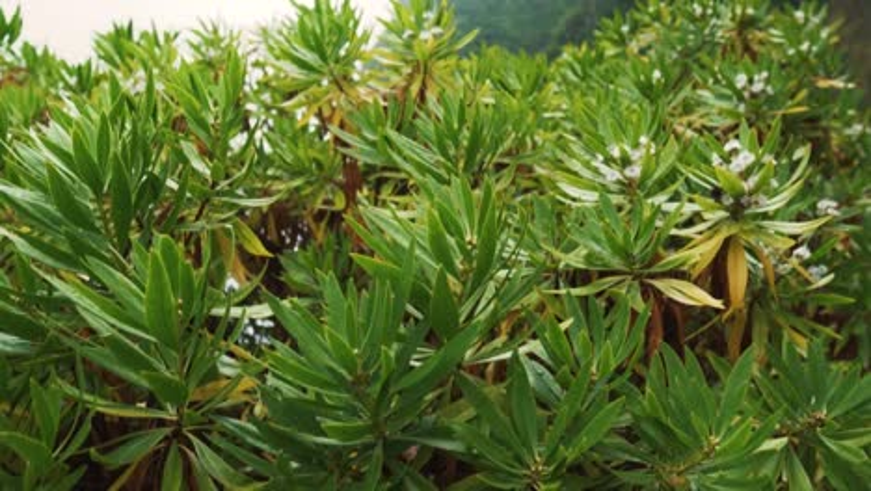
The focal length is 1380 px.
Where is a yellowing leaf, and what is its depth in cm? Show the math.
Pixel: (685, 292)
Edge pixels: (646, 279), (723, 305)
Span in pixels = √((723 − 646)² + (305 − 279)²) = 81 px
Actual span ≈ 8.1 cm
Distance from the camera = focal length × actual span / span in pixels = 1380 × 8.1 / 81 = 138.0 cm
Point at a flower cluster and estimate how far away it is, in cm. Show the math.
Pixel: (626, 160)
Edge pixels: (600, 172), (656, 144)
Span in pixels = √((656 − 600)² + (172 − 144)²) = 63 px
Actual span ≈ 7.0 cm
Distance from the camera = focal length × actual span / span in pixels = 1380 × 7.0 / 63 = 153.3 cm
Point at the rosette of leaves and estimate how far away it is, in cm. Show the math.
Pixel: (743, 218)
Edge pixels: (730, 356), (754, 132)
Span in pixels = √((754 − 730)² + (356 − 132)²) = 225 px
Actual span ≈ 24.2 cm
Distance from the camera = focal length × actual span / span in pixels = 1380 × 24.2 / 225 = 148.4 cm
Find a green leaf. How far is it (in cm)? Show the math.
Pixel: (160, 305)
Edge pixels: (153, 253), (170, 348)
Span in pixels = √((170 − 153)² + (348 − 253)²) = 97 px
Actual span ≈ 7.8 cm
Distance from the camera = focal length × actual span / span in pixels = 1380 × 7.8 / 97 = 111.0 cm
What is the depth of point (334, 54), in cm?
180.0
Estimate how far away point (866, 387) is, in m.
1.294
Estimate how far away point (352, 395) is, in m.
1.123
